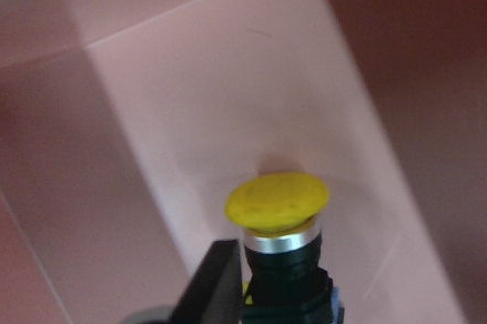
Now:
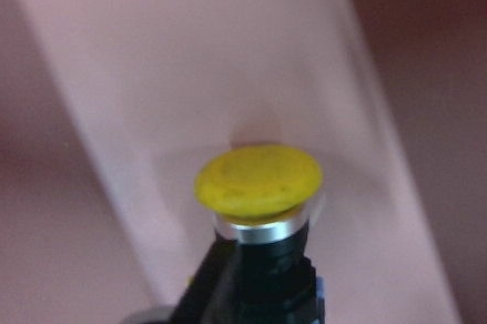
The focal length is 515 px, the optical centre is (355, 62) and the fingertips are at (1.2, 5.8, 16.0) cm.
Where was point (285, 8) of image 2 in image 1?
[296, 57]
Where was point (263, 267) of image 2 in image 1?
[281, 274]
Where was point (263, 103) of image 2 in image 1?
[283, 138]
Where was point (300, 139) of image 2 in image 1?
[316, 167]
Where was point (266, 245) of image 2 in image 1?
[282, 254]
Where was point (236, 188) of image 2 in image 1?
[256, 205]
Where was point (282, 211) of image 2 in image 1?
[294, 225]
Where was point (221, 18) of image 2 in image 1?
[245, 69]
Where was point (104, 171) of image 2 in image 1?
[159, 196]
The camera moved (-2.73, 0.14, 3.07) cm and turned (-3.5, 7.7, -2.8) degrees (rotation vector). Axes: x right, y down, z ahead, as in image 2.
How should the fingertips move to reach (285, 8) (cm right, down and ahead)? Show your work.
Match in image 1: (296, 57)
Lens distortion: small
Without the rotation = (296, 57) rotated by (3.5, -7.7, 2.8) degrees = (225, 20)
Parallax in x = 225 - 285 = -60 px
Pixels from centre = 225 - 355 = -130 px
Depth = (focal length × move right - pixels from centre × move ahead) / parallax = (515 × (-2.73) - (-130) × 3.07) / (-60) = (-1405.95 - (-399.1)) / (-60) = -1006.85 / (-60) = 16.8 cm
Right of the camera = (x - centre x) × depth / focal length = (285 - 355) × 16.8 / 515 = -2.3 cm
Down from the camera = (y - centre y) × depth / focal length = (8 - 62) × 16.8 / 515 = -1.8 cm
From the fingertips = (right, down, depth) - fingertips = (-2.3, -1.8, 16.8) - (1.2, 5.8, 16.0) = (-3.5, -7.6, 0.8) cm
Between the fingers? no
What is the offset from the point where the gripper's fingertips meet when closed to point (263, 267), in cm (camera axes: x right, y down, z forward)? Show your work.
Match in image 1: (281, 274)
Lens distortion: small
Without the rotation = (281, 274) rotated by (3.5, -7.7, 2.8) degrees = (201, 238)
Parallax in x = 201 - 263 = -62 px
Pixels from centre = 201 - 355 = -154 px
Depth = (focal length × move right - pixels from centre × move ahead) / parallax = (515 × (-2.73) - (-154) × 3.07) / (-62) = (-1405.95 - (-472.78)) / (-62) = -933.17 / (-62) = 15.1 cm
Right of the camera = (x - centre x) × depth / focal length = (263 - 355) × 15.1 / 515 = -2.7 cm
Down from the camera = (y - centre y) × depth / focal length = (267 - 62) × 15.1 / 515 = 6.0 cm
From the fingertips = (right, down, depth) - fingertips = (-2.7, 6.0, 15.1) - (1.2, 5.8, 16.0) = (-3.9, 0.2, -0.9) cm
Between the fingers? maybe
